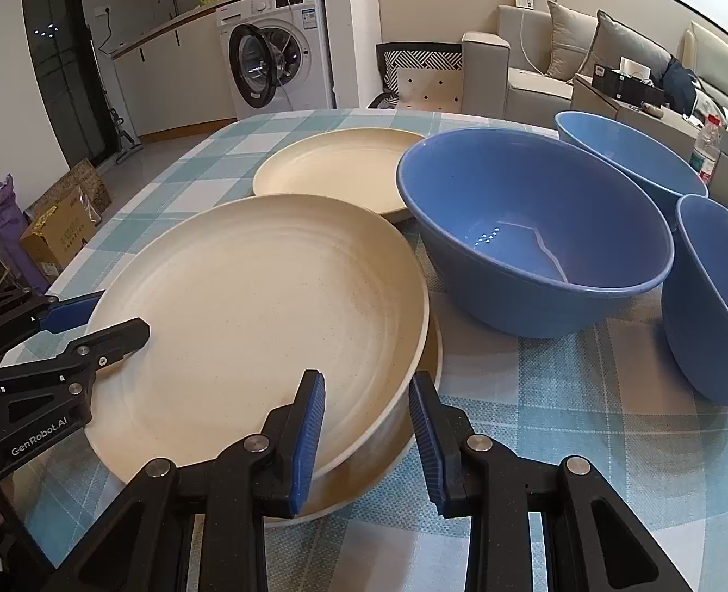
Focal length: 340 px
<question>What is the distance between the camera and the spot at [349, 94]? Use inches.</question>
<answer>roughly 58.9 in</answer>
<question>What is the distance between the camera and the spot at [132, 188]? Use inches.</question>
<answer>roughly 60.2 in</answer>
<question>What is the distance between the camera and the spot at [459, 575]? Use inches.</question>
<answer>roughly 4.2 in</answer>
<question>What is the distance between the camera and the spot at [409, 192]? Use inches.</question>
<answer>roughly 6.5 in</answer>
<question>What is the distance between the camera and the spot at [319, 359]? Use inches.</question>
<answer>roughly 6.4 in</answer>
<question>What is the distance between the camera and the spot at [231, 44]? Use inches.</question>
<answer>roughly 49.7 in</answer>
